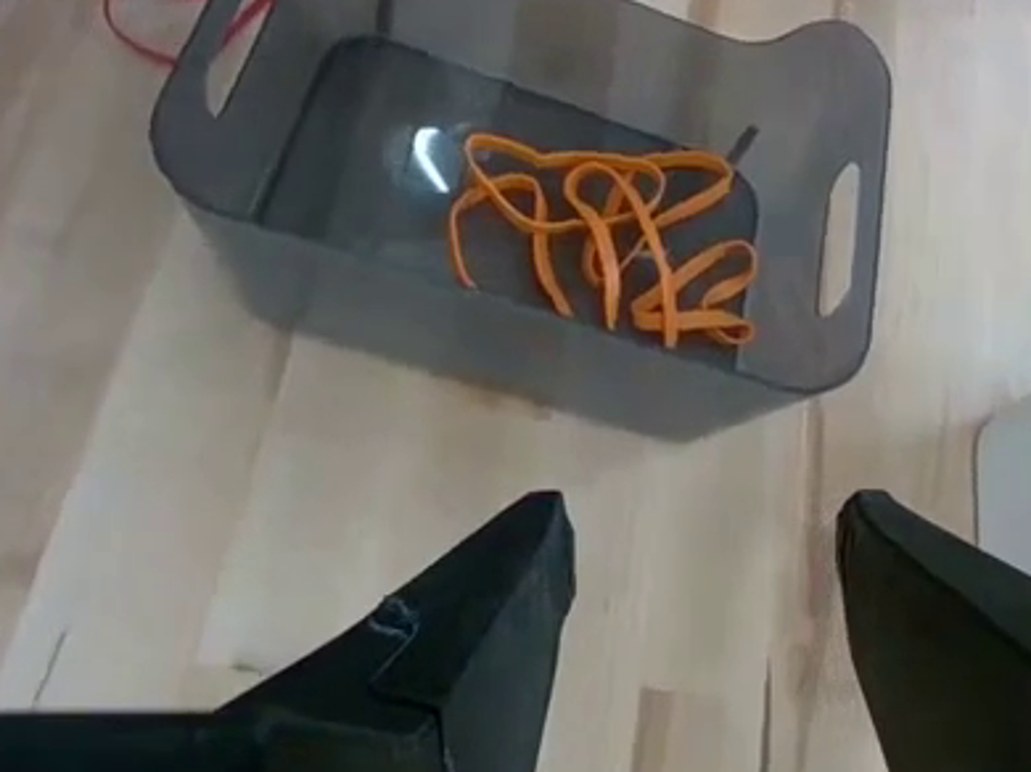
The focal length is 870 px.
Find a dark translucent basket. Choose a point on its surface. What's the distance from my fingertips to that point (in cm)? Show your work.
Where the fingertips would meet: pixel (722, 536), depth ≈ 10.9 cm
Dark translucent basket: pixel (437, 40), depth ≈ 32.0 cm
Ahead = object depth − fingertip depth = 32.0 − 10.9 = 21.1 cm
Right of the fingertips ≈ -8.5 cm
Down from the fingertips ≈ -14.8 cm
Distance = √(ahead² + right² + down²) = √(21.1² + (-8.5)² + (-14.8)²) = 27.1 cm
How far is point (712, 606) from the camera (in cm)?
29.1
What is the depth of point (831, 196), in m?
0.297
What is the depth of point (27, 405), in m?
0.247
